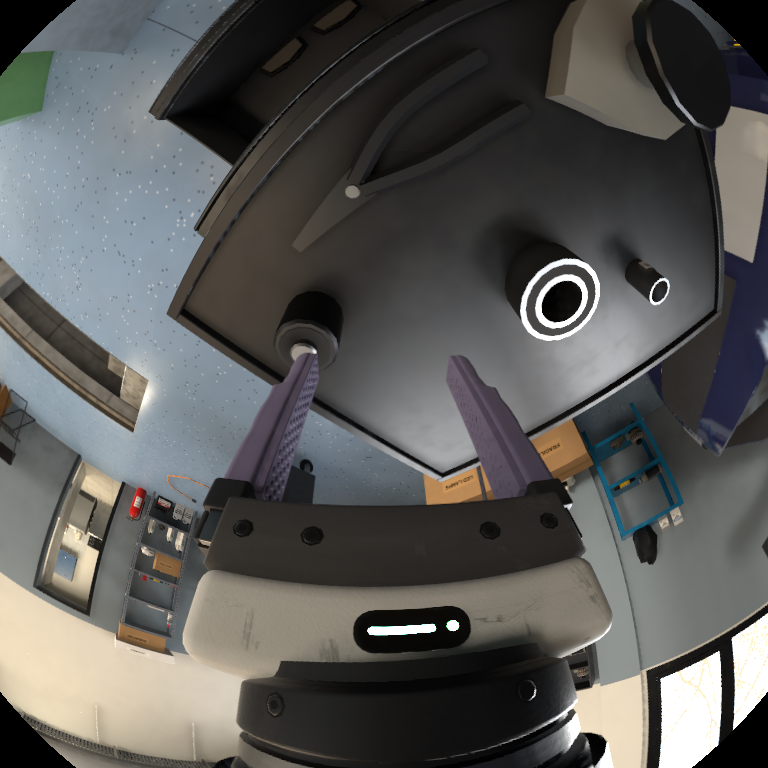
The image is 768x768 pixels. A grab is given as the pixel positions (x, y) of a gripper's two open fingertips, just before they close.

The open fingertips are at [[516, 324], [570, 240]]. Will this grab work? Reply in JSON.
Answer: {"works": true}

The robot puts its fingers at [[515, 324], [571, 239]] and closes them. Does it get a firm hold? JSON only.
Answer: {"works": true}

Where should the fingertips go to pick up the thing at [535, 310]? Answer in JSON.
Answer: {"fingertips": [[510, 322], [583, 248]]}

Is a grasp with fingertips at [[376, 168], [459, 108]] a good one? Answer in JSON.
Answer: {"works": false, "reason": "finger_hits_object"}

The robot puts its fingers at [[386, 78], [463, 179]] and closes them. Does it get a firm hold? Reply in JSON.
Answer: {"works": true}

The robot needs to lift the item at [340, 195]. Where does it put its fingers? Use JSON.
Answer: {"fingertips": [[352, 118], [431, 193]]}

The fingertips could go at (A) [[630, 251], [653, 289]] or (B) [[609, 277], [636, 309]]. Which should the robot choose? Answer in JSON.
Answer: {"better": "A", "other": "slips"}

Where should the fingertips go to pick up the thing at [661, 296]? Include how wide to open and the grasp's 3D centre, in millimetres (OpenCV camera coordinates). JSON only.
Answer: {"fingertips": [[627, 296], [652, 254]], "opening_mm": 49, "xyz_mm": [235, -99, 187]}

